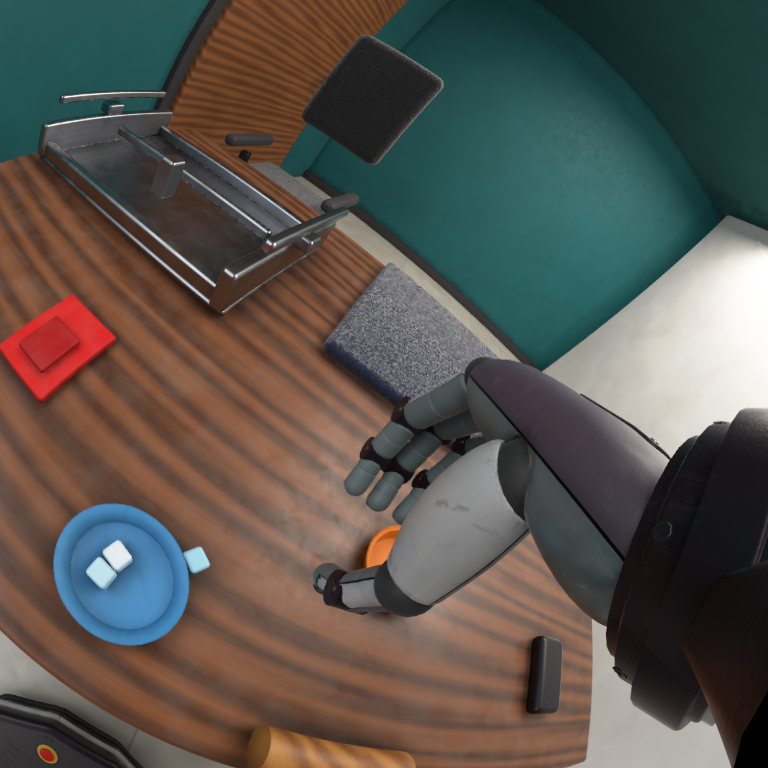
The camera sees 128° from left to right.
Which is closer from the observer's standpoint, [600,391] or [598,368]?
[600,391]

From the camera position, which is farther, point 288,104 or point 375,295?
point 288,104

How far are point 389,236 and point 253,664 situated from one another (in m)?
3.579

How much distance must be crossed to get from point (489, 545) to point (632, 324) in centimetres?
347.2

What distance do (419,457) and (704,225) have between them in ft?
14.340

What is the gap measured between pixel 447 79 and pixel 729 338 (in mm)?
3206

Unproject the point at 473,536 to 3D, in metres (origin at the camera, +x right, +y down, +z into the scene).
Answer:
(0.022, 0.038, 0.077)

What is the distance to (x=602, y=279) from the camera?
119.82 inches

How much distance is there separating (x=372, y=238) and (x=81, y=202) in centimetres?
299.2

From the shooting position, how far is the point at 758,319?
133.6 cm

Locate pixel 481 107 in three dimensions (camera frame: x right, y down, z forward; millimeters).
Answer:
(905, -2566, 2390)

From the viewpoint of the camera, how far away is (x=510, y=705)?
0.379m

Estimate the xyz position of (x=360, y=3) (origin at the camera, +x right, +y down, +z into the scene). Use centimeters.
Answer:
(-14.1, -229.1, 115.3)

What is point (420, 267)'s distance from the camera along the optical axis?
3463 millimetres

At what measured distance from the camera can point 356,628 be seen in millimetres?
354

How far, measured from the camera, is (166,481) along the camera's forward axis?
1.061ft

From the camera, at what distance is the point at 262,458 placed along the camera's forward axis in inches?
16.65

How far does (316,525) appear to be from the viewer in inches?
16.32

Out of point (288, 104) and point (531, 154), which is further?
point (531, 154)

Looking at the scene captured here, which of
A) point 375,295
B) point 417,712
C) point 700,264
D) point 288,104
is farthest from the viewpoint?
point 700,264

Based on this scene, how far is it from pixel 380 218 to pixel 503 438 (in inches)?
143.54

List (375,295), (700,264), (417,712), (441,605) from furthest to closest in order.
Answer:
(700,264) → (375,295) → (441,605) → (417,712)

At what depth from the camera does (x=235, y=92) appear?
1.218 meters
